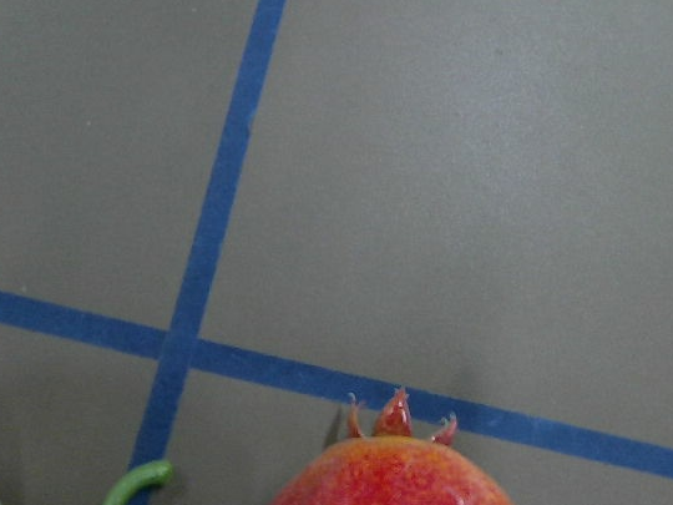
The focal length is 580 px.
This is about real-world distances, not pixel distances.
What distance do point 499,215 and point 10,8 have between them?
19.5 centimetres

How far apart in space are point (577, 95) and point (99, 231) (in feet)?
0.61

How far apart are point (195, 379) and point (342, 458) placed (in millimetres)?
67

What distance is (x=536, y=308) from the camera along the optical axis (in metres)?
0.21

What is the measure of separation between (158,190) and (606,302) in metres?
0.17

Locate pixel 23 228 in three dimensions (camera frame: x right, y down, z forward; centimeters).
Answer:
(-10.6, -0.8, 19.5)

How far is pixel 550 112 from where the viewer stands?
22.4 centimetres

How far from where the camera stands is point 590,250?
21.4 cm

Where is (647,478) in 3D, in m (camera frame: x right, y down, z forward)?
(0.108, 0.078, 0.198)

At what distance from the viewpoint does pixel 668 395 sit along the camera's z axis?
205mm

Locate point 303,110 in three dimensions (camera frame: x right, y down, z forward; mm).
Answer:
(-12, -53, 214)

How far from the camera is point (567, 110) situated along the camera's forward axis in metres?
0.23

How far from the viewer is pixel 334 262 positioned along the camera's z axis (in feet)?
0.67

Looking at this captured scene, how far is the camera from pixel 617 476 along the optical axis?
0.20 meters

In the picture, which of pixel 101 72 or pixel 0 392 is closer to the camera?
pixel 0 392

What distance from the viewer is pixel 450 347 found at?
0.20 m

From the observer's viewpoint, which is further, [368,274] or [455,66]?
[455,66]

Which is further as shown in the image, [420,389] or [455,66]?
[455,66]

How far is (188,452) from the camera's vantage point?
18.6cm

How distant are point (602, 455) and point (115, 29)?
0.763 feet

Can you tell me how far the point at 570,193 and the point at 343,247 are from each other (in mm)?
90
